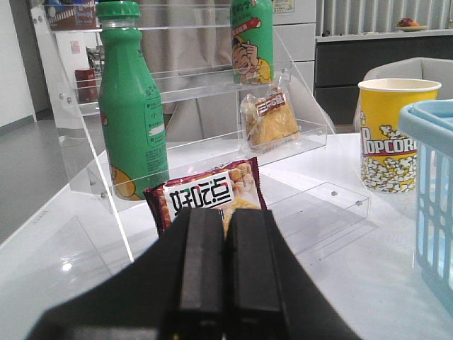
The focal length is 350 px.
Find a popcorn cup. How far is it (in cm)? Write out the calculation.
Pixel: (389, 151)
Edge pixels: (399, 78), (399, 192)
Size in the image = 192 - 78 = 114 px
Real size ~ 19.3 cm
Depth = focal length * real size / size in the image = 350 * 19.3 / 114 = 59.3 cm
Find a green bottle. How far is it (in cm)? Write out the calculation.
Pixel: (129, 95)
Edge pixels: (99, 104), (159, 94)
Size in the image = sqrt((159 - 99)**2 + (104 - 94)**2) = 61 px
Real size ~ 6.2 cm
Depth = focal length * real size / size in the image = 350 * 6.2 / 61 = 35.6 cm
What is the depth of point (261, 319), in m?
0.069
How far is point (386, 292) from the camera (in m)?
0.372
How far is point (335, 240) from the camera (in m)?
0.469
